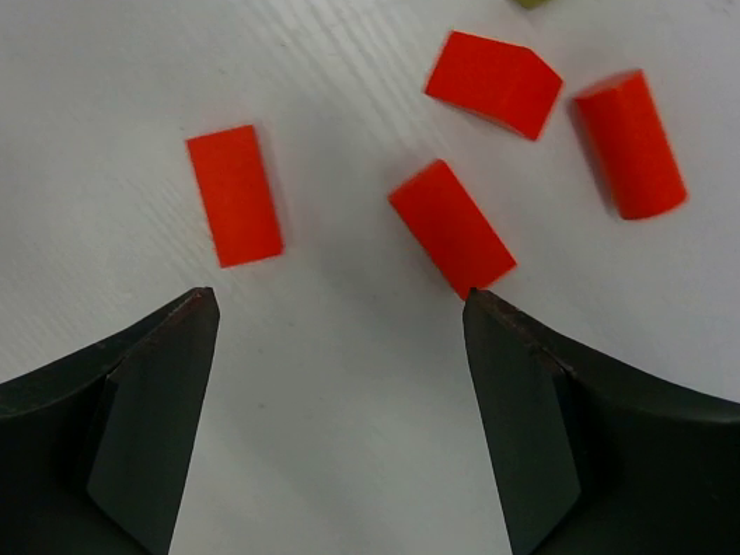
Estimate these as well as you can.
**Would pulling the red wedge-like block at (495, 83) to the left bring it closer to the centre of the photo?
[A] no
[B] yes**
[B] yes

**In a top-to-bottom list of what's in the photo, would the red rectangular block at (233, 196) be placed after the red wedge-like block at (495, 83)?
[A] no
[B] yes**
[B] yes

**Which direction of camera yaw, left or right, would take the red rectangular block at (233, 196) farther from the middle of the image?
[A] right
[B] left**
[A] right

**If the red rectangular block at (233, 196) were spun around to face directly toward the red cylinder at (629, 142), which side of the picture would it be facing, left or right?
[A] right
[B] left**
[A] right

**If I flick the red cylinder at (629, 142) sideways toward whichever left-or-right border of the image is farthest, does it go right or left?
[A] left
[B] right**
[A] left

